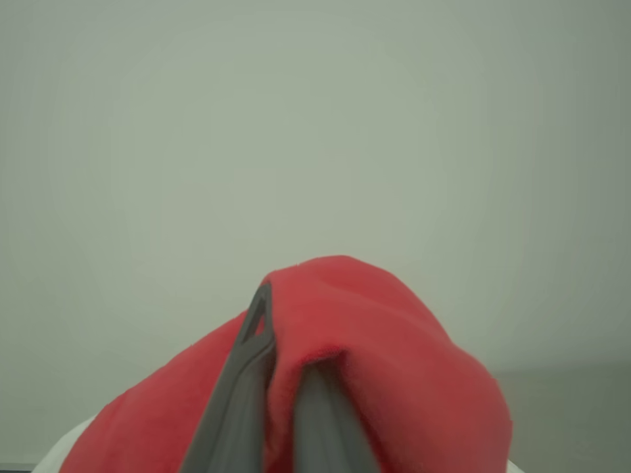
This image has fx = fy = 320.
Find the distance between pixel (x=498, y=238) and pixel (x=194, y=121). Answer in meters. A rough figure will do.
0.67 m.
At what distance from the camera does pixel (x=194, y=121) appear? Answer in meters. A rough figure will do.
0.62 m.
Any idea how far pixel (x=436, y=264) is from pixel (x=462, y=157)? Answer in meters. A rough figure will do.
0.22 m.
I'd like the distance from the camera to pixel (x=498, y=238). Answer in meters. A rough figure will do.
0.74 m.
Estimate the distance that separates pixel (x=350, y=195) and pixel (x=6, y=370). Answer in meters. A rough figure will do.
0.87 m.
